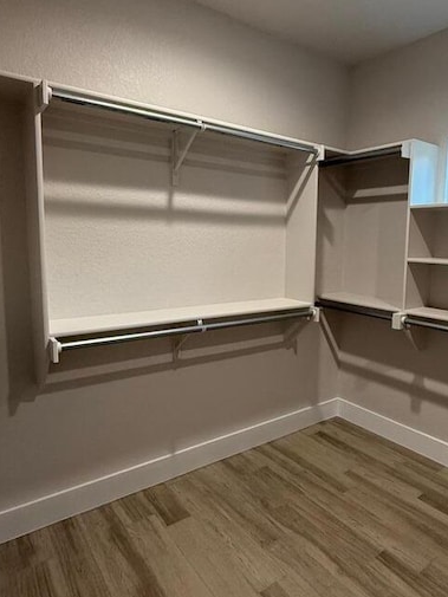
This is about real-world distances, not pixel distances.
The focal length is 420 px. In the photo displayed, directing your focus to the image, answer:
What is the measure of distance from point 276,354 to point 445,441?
4.09 ft

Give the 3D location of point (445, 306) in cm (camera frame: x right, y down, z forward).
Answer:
(142, 5, 249)

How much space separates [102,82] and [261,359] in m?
1.89

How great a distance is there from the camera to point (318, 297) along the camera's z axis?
9.89 ft

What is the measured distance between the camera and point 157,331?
2.20 m

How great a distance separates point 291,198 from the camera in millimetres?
2813

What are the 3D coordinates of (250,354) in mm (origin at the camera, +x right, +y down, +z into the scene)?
(196, 368, 2830)

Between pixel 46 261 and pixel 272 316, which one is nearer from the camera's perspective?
pixel 46 261

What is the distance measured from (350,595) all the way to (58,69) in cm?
266

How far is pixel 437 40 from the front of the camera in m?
2.41

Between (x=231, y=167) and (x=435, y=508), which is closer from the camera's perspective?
(x=435, y=508)

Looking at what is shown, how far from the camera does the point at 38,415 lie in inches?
86.5

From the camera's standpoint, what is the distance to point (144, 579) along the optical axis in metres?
1.85

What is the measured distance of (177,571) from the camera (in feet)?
6.18

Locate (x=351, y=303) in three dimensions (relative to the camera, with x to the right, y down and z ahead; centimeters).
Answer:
(88, 3, 274)

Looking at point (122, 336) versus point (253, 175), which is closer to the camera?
point (122, 336)

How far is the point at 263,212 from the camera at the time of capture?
2.77 meters

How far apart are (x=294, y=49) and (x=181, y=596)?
3.13 m

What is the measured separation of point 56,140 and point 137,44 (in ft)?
2.23

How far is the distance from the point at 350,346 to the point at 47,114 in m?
2.50

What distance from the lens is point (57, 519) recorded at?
7.47 ft
